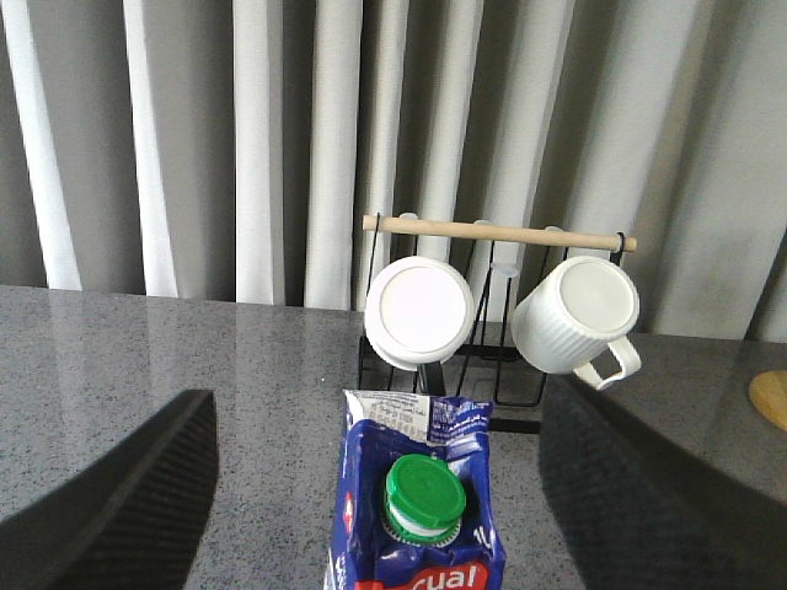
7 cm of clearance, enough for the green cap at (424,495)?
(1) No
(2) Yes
2

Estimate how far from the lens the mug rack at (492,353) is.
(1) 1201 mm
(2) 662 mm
2

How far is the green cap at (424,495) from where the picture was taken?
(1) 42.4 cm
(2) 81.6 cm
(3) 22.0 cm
3

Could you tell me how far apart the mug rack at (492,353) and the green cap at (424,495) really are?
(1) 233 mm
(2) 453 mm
2

